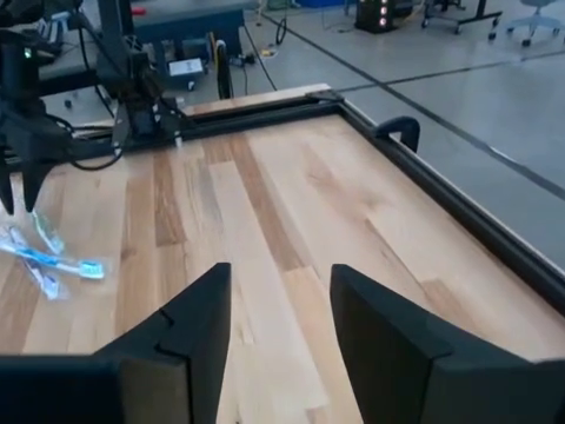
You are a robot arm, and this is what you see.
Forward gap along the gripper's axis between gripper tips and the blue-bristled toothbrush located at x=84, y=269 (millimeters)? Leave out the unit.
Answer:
289
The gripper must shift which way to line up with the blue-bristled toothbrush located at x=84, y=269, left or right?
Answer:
left
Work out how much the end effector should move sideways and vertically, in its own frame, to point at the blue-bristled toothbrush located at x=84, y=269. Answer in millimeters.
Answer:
left 195, then down 157
